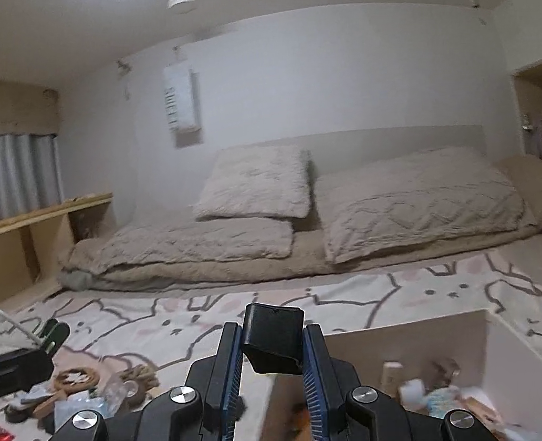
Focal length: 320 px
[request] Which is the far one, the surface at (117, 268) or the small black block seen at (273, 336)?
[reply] surface at (117, 268)
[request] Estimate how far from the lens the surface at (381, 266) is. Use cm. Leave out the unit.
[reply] 84.2
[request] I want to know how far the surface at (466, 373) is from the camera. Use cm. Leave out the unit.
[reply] 32.2
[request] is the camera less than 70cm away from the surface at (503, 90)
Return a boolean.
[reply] false
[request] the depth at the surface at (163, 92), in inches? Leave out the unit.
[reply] 50.9
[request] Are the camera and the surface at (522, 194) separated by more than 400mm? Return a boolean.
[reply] true
